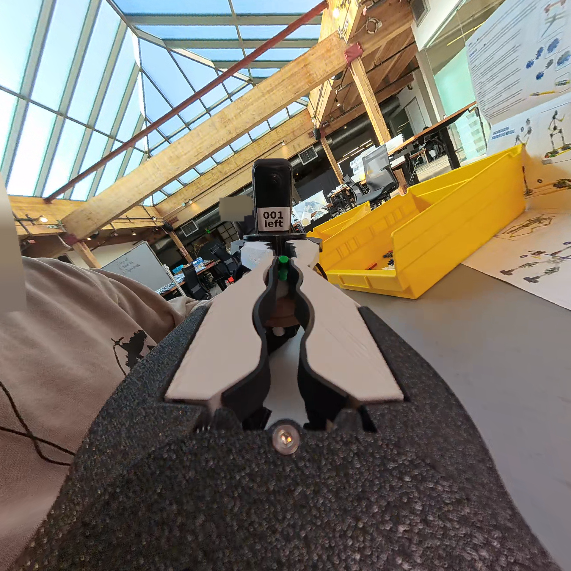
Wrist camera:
* **camera-to-point (x=79, y=115) distance (millimetres):** 4846
* **proximity winner point (x=323, y=196) vs point (x=65, y=142):** point (x=323, y=196)
* **point (x=397, y=244) vs point (x=568, y=315) nearer:** point (x=568, y=315)
* **camera range to point (x=4, y=525) (millimetres):** 150
* **point (x=550, y=324) range from camera (millimetres):** 196
* **point (x=397, y=244) to point (x=550, y=324) straight line (millimetres):** 151
